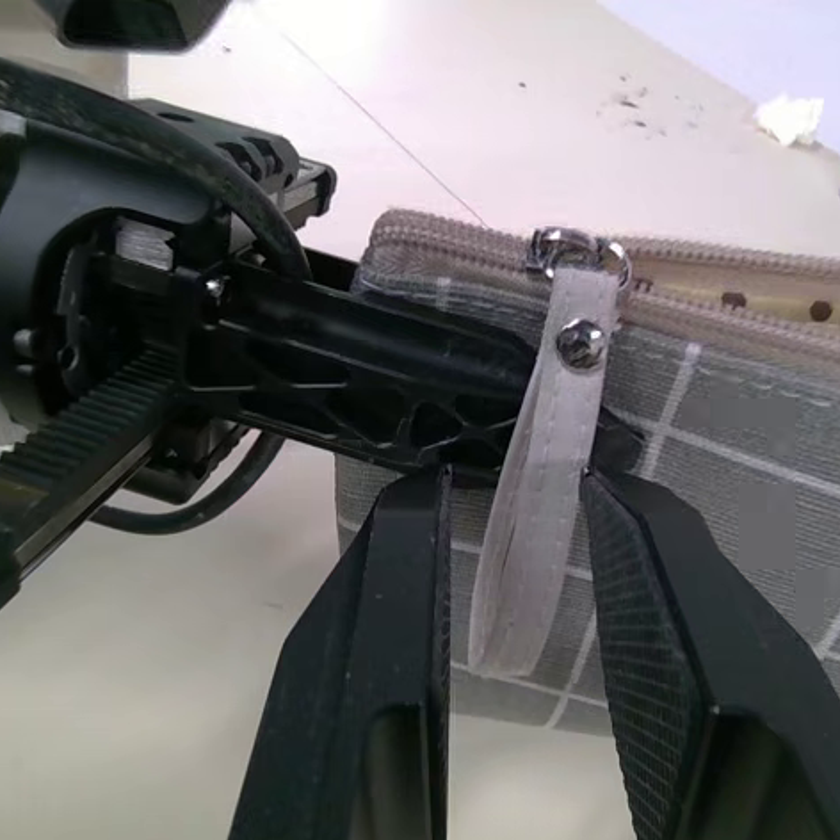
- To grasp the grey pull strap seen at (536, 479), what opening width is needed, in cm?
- 1.1 cm
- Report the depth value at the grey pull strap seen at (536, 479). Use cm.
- 10.3 cm
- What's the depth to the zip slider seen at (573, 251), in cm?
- 10.3 cm
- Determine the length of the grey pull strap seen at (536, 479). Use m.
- 0.066 m
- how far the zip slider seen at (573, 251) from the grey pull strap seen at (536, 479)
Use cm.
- 3.4 cm
